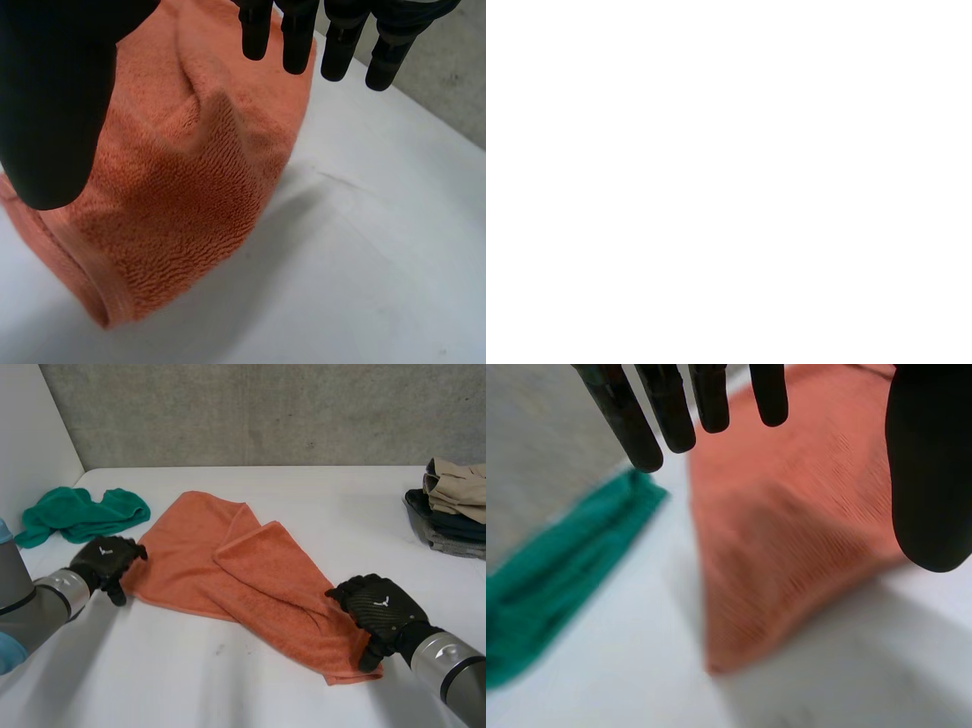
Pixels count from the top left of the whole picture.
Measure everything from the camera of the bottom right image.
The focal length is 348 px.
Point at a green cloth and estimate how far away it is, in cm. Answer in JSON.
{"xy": [548, 578], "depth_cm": 27.0}
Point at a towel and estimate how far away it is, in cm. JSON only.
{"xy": [786, 508], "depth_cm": 22.7}
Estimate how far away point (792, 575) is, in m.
0.187
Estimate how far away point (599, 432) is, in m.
0.576
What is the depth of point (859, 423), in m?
0.266
